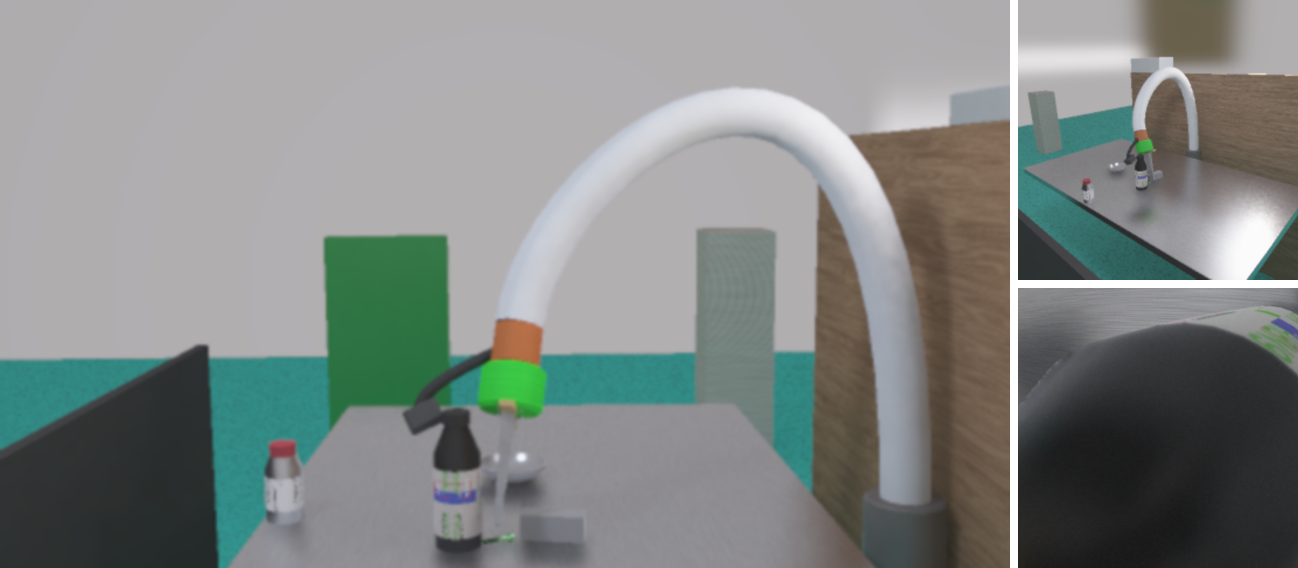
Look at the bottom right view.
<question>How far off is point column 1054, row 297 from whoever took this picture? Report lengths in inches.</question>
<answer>6.6 in</answer>
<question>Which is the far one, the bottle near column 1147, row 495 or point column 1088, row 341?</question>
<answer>point column 1088, row 341</answer>
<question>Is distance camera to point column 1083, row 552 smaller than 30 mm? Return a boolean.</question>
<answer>true</answer>
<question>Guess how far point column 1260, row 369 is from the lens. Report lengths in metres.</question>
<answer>0.026 m</answer>
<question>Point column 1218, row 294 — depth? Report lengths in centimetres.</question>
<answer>11.1 cm</answer>
